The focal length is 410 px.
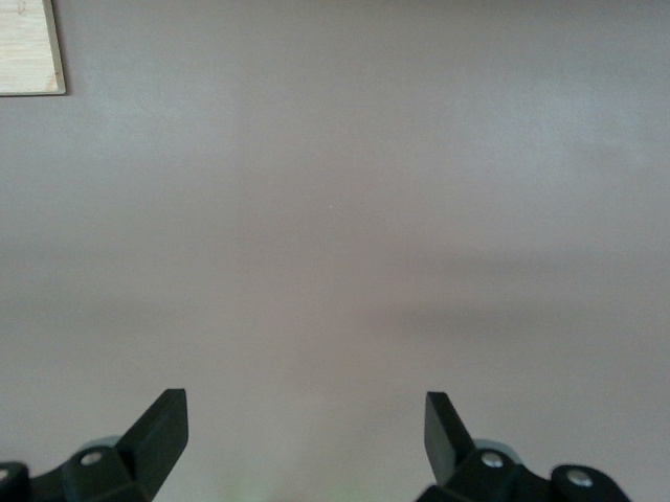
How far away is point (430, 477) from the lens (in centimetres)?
66.8

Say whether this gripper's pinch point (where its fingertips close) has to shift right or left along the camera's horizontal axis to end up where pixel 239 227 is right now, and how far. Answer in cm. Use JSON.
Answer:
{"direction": "left", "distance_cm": 12.7}

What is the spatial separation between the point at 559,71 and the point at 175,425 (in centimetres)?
61.8

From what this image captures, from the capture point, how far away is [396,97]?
541 millimetres

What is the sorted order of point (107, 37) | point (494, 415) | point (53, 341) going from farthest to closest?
point (494, 415)
point (53, 341)
point (107, 37)

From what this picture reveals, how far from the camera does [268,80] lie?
0.529 meters

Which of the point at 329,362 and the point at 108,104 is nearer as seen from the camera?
the point at 108,104

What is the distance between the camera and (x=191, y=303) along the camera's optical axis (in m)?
0.588

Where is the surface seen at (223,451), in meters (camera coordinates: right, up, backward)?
(-0.182, -0.317, -0.641)

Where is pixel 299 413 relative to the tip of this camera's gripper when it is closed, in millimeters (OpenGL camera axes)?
(-48, -193, -469)

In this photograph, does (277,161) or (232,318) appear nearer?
(277,161)

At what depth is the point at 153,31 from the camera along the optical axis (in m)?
0.511

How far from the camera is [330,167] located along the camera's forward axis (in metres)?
0.556

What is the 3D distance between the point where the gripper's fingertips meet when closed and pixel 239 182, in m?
0.439

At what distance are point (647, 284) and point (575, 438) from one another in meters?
0.276

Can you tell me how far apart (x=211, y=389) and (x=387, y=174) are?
1.366 feet

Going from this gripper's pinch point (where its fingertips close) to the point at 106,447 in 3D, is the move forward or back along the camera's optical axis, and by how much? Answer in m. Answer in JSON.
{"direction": "back", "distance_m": 0.037}

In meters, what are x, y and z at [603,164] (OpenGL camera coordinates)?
(0.378, 0.125, -0.571)

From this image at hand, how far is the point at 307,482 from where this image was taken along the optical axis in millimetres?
660

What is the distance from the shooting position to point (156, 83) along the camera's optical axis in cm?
52.4

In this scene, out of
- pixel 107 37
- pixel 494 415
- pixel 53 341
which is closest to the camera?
pixel 107 37

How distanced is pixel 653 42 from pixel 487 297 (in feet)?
1.338

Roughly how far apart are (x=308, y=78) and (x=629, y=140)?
45.7cm

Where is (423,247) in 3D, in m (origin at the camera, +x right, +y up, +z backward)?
(0.124, 0.008, -0.585)

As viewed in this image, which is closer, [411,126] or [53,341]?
[411,126]

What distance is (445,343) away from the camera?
618 mm

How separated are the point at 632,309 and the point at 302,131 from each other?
56.7 centimetres
